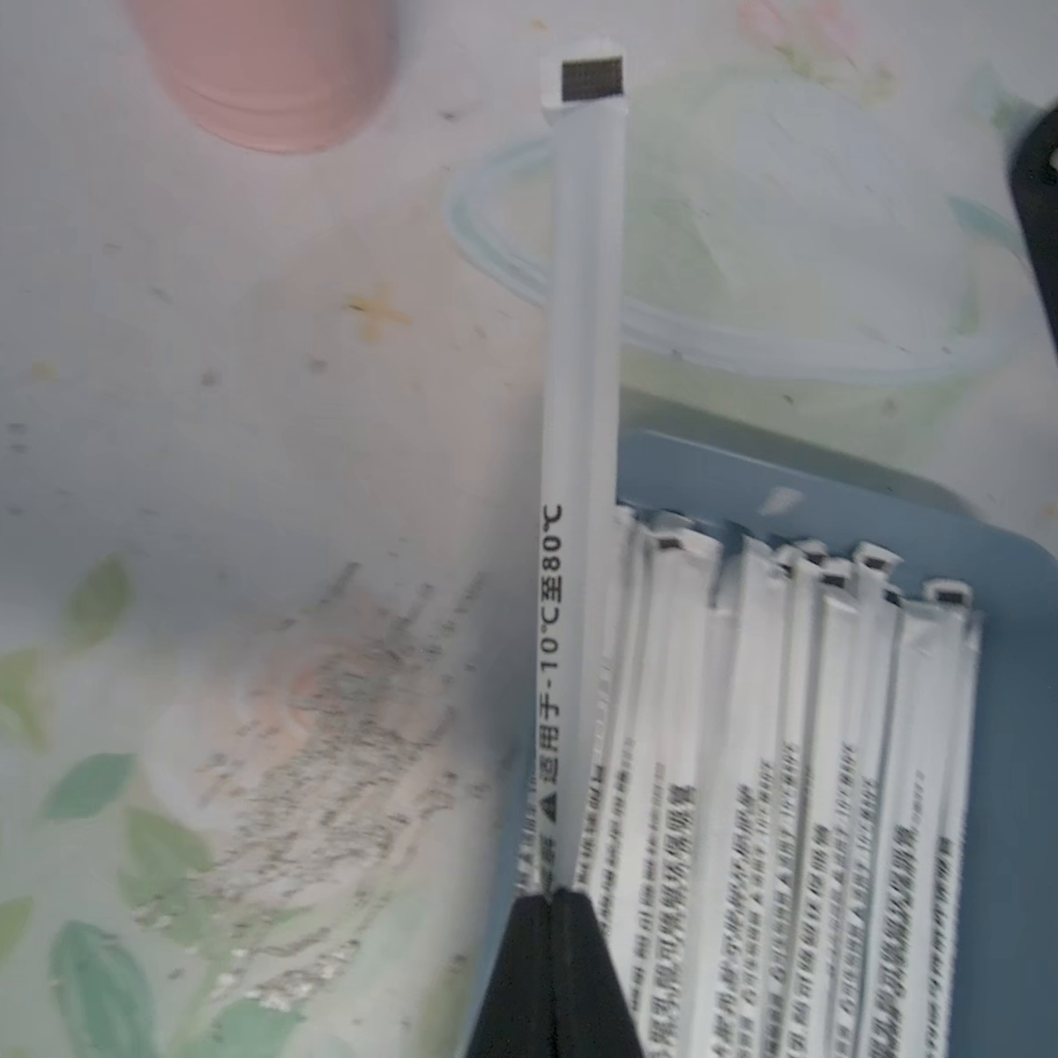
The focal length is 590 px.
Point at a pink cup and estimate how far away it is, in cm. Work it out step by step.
Position in the image: (277, 71)
Edge pixels: (157, 76), (391, 76)
Size in the image = 391 - 157 = 234 px
Real size ≈ 8.1 cm
Distance = focal length · real size / size in the image = 590 · 8.1 / 234 = 20.4 cm
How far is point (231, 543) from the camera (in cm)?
20.3
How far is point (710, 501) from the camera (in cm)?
21.8
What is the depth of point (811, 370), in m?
0.251
